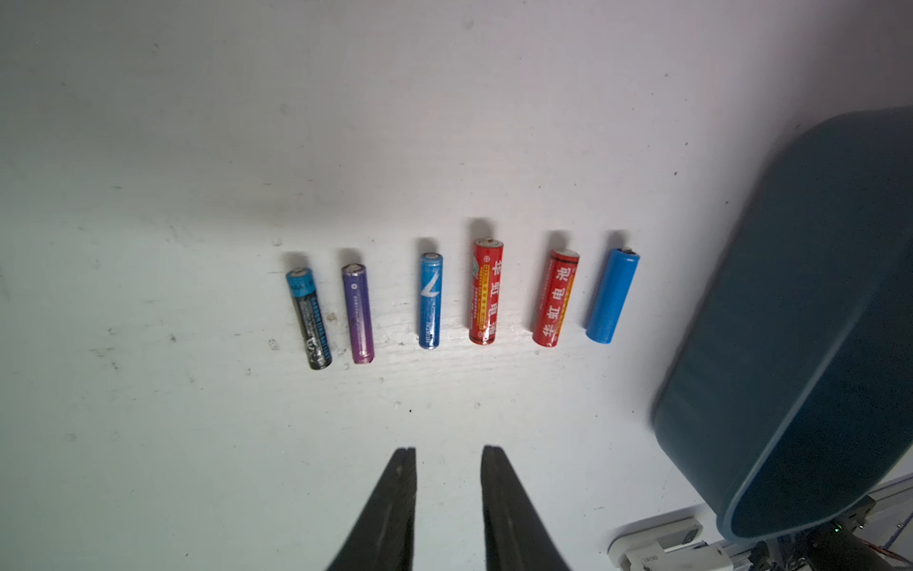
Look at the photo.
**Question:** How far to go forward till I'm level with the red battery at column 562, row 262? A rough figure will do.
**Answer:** 8 cm.

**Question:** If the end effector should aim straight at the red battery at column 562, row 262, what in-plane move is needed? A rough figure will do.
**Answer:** 5 cm right, 3 cm up.

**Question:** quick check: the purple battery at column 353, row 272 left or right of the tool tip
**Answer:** Left.

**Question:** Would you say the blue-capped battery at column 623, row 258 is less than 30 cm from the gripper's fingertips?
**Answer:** Yes.

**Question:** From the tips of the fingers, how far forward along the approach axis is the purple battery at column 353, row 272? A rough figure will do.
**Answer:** 6 cm.

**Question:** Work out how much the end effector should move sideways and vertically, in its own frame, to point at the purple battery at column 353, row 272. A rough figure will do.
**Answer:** 4 cm left, 3 cm up.

